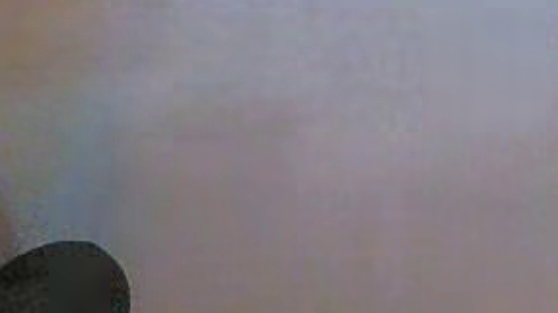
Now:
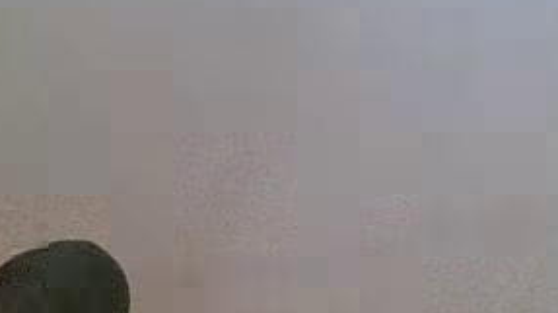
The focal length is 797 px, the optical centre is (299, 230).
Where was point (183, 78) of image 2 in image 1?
out of view
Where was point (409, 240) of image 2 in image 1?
out of view
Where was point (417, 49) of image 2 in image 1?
out of view
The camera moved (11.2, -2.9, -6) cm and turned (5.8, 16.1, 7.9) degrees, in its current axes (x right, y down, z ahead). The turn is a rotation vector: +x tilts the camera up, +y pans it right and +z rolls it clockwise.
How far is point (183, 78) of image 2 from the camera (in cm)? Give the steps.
In image 1: out of view, so can't triangulate
Estimated depth: about 29.7 cm
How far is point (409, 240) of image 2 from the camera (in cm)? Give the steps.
In image 1: out of view, so can't triangulate
Estimated depth: about 37.2 cm
